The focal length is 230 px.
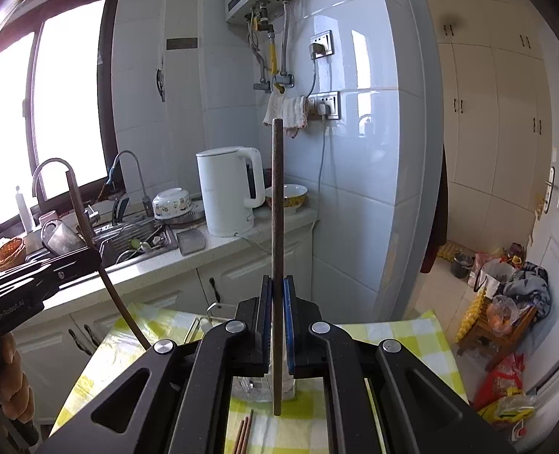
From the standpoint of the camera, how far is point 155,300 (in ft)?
1.892

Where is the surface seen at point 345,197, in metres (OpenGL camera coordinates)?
(0.208, 0.091, -0.690)

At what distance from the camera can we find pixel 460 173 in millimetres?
1624

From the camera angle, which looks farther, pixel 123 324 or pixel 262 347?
pixel 123 324

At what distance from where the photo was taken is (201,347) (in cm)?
6.5

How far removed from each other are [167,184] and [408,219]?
3.126ft

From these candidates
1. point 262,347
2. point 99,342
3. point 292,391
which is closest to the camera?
point 262,347

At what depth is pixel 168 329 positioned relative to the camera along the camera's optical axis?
1.489 feet

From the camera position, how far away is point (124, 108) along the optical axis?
740 millimetres

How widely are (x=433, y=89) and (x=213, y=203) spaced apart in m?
0.768

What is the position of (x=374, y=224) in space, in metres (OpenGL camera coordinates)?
(0.279, 0.009, -0.624)

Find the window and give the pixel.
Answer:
(46, 106)

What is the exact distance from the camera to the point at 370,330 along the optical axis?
0.434 meters

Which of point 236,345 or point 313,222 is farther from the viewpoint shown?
point 313,222

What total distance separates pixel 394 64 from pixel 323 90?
0.840 feet

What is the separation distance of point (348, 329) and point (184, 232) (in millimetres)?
568

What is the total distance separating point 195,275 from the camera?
25.09 inches

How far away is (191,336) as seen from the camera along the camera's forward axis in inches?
17.40
